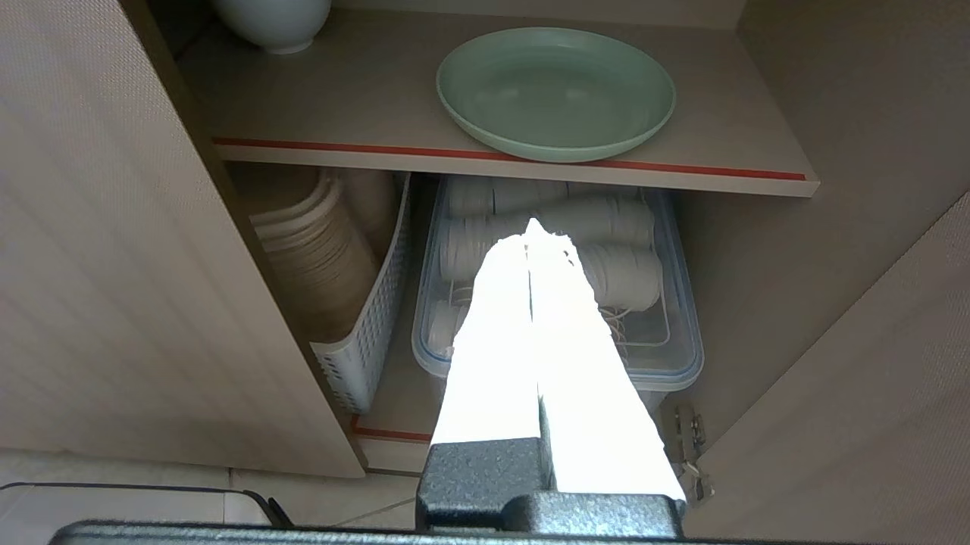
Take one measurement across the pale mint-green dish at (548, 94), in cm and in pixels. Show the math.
Physical size ≈ 20.3 cm
Edge pixels: (439, 94), (674, 94)
Size in the image = 674 − 439 = 235 px
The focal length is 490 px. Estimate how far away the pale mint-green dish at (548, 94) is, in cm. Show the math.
Distance = focal length × physical size ÷ size in the image = 490 × 20.3 ÷ 235 = 42.3 cm
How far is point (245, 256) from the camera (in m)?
0.313
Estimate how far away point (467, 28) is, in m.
0.519
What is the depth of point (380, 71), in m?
0.460
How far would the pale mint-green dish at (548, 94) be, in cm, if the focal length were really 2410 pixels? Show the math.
Distance = focal length × physical size ÷ size in the image = 2410 × 20.3 ÷ 235 = 208.2 cm
